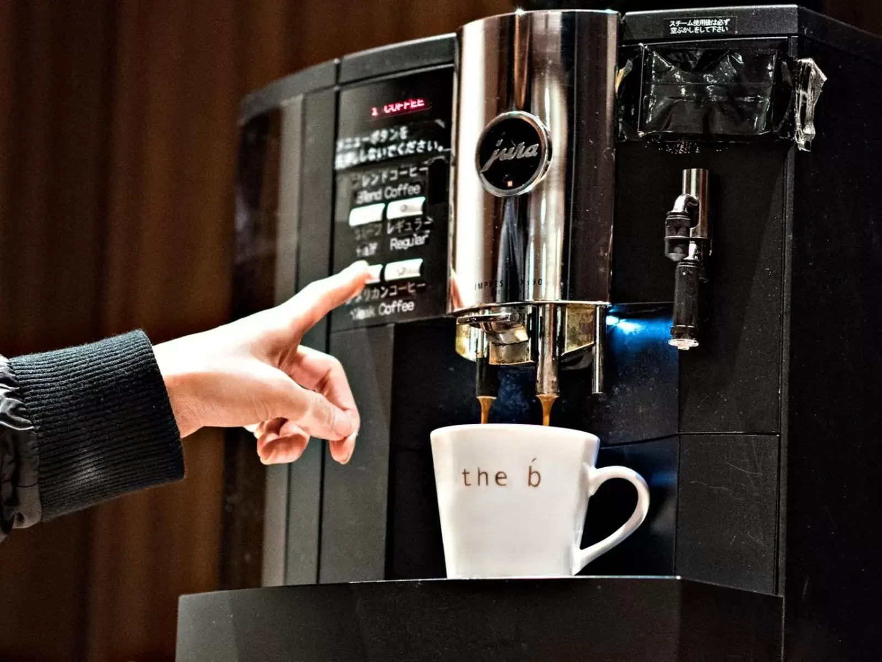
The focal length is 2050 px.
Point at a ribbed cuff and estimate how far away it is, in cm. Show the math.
Position in the image: (100, 421)
Endpoints: (87, 345), (110, 497)
Size in the image = √((110 - 87)² + (497 - 345)²) = 154 px
Actual size ≈ 8.1 cm
Distance = focal length · actual size / size in the image = 2050 · 8.1 / 154 = 107.8 cm
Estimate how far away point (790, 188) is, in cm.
111.1
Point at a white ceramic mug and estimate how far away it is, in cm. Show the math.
Position in the image: (521, 500)
Endpoints: (436, 489), (646, 510)
Size in the image = √((646 - 436)² + (510 - 489)²) = 211 px
Actual size ≈ 11.1 cm
Distance = focal length · actual size / size in the image = 2050 · 11.1 / 211 = 107.8 cm
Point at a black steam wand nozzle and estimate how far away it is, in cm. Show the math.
Position in the image: (687, 255)
Endpoints: (683, 348), (692, 169)
Size in the image = √((692 - 683)² + (348 - 169)²) = 179 px
Actual size ≈ 9.7 cm
Distance = focal length · actual size / size in the image = 2050 · 9.7 / 179 = 111.1 cm
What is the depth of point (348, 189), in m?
1.260
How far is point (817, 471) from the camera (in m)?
1.095
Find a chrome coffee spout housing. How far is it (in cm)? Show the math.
Position in the image: (533, 185)
Endpoints: (538, 392), (541, 11)
Size in the image = √((541 - 538)² + (392 - 11)²) = 381 px
Actual size ≈ 21.2 cm
Distance = focal length · actual size / size in the image = 2050 · 21.2 / 381 = 114.1 cm
